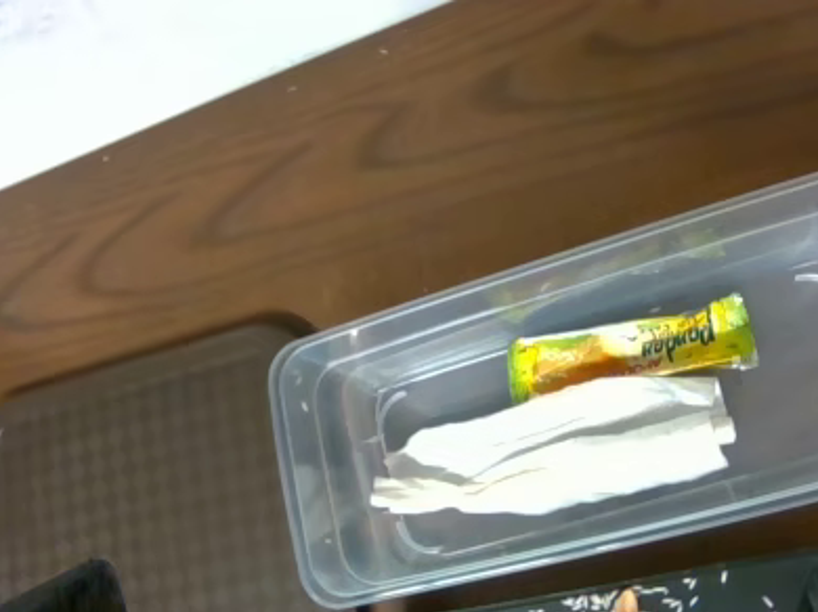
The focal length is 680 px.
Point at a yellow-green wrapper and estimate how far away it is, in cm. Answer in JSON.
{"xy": [701, 338], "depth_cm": 36.4}
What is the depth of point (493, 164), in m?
0.440
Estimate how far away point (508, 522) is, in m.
0.390
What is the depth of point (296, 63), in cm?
49.6
